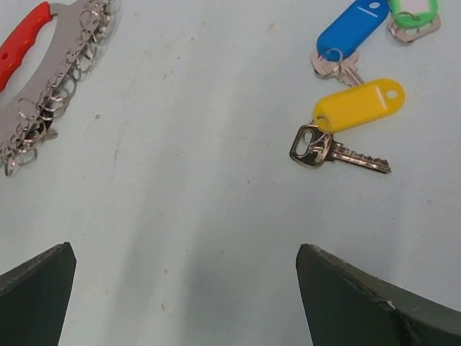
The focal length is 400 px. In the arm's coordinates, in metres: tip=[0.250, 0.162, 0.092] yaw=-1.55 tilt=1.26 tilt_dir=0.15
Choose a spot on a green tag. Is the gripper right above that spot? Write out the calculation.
Green tag: pixel (413, 0)
Going straight down, the gripper lands at: (240, 284)
Error right in the image ≈ 0.112 m
Error up in the image ≈ 0.152 m
Image right, in the arm's axes = (cos(yaw), sin(yaw)) = (cos(-1.55), sin(-1.55)) = (0.021, -1.000)
Image up, in the arm's axes = (-sin(yaw), cos(yaw)) = (1.000, 0.021)
Move = error right * image right + error up * image up = 0.112 * (0.021, -1.000) + 0.152 * (1.000, 0.021) = (0.154, -0.109) m
Target = tip + move = (0.250, 0.162) + (0.154, -0.109) = (0.404, 0.053) m
Length of the move = sqrt(0.154^2 + (-0.109)^2) = 0.189 m
Lined up (within 0.02 m)? 0.189 >= 0.02, so no
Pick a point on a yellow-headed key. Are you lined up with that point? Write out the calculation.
Yellow-headed key: pixel (369, 101)
Going straight down, the gripper lands at: (240, 284)
Error right in the image ≈ 0.079 m
Error up in the image ≈ 0.093 m
Image right, in the arm's axes = (cos(yaw), sin(yaw)) = (cos(-1.55), sin(-1.55)) = (0.021, -1.000)
Image up, in the arm's axes = (-sin(yaw), cos(yaw)) = (1.000, 0.021)
Move = error right * image right + error up * image up = 0.079 * (0.021, -1.000) + 0.093 * (1.000, 0.021) = (0.095, -0.077) m
Target = tip + move = (0.250, 0.162) + (0.095, -0.077) = (0.345, 0.085) m
Length of the move = sqrt(0.095^2 + (-0.077)^2) = 0.122 m
Lined up (within 0.02 m)? 0.122 >= 0.02, so no
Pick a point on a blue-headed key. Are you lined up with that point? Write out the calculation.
Blue-headed key: pixel (367, 13)
Going straight down, the gripper lands at: (240, 284)
Error right in the image ≈ 0.087 m
Error up in the image ≈ 0.151 m
Image right, in the arm's axes = (cos(yaw), sin(yaw)) = (cos(-1.55), sin(-1.55)) = (0.021, -1.000)
Image up, in the arm's axes = (-sin(yaw), cos(yaw)) = (1.000, 0.021)
Move = error right * image right + error up * image up = 0.087 * (0.021, -1.000) + 0.151 * (1.000, 0.021) = (0.153, -0.084) m
Target = tip + move = (0.250, 0.162) + (0.153, -0.084) = (0.403, 0.078) m
Length of the move = sqrt(0.153^2 + (-0.084)^2) = 0.175 m
Lined up (within 0.02 m)? 0.175 >= 0.02, so no
